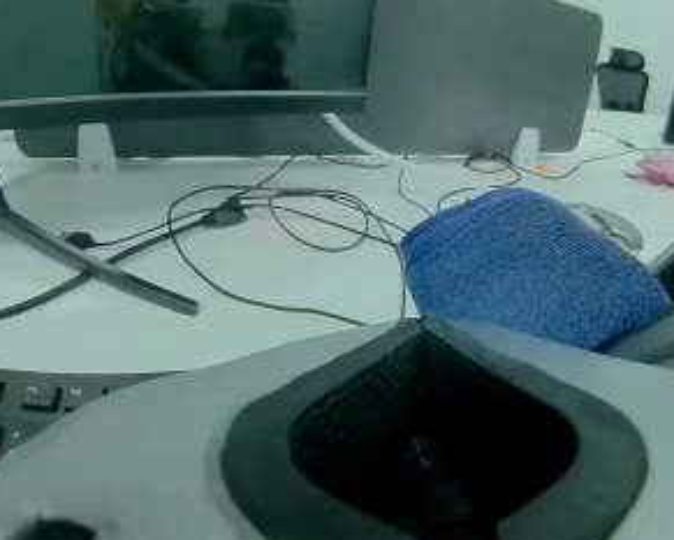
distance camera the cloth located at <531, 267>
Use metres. about 0.109 metres
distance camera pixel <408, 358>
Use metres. about 0.106 metres
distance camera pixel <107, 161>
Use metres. about 0.365 metres
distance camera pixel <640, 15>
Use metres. about 1.684 metres
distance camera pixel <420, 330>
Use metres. about 0.110 metres
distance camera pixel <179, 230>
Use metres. about 0.280 metres
